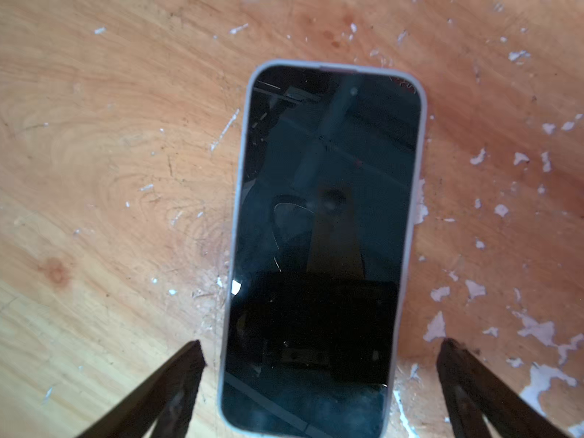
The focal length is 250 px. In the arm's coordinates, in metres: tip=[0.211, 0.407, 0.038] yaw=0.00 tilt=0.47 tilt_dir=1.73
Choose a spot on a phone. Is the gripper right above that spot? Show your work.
Phone: pixel (328, 227)
Going straight down, the gripper lands at: (321, 333)
Offset right in the picture ≈ 0.003 m
Offset up in the picture ≈ 0.044 m
Picture right, in the arm's axes = (cos(yaw), sin(yaw)) = (cos(0.00), sin(0.00)) = (1.000, 0.000)
Picture up, in the arm's axes = (-sin(yaw), cos(yaw)) = (0.000, 1.000)
Move = offset right × picture right + offset up × picture up = 0.003 × (1.000, 0.000) + 0.044 × (0.000, 1.000) = (0.003, 0.044) m
Goal = tip + move = (0.211, 0.407) + (0.003, 0.044) = (0.214, 0.451) m
Distance to move = √(0.003² + 0.044²) = 0.044 m
Lined up (within 0.02 m)? 0.044 ≥ 0.02, so no
